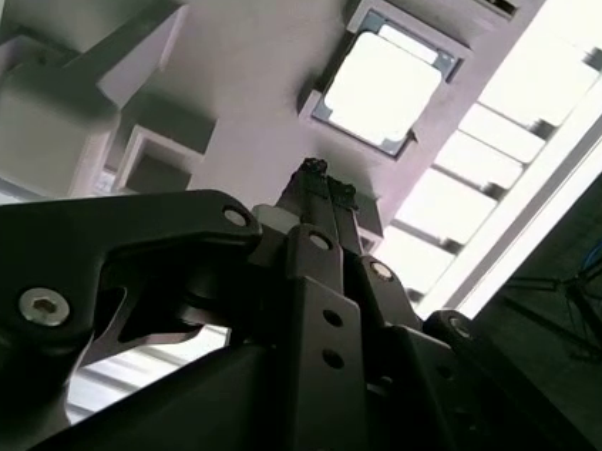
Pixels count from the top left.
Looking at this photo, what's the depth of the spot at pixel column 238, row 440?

~0.070 m

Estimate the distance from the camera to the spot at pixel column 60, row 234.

~0.085 m

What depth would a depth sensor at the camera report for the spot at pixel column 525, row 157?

~0.302 m

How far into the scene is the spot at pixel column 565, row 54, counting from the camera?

~0.275 m

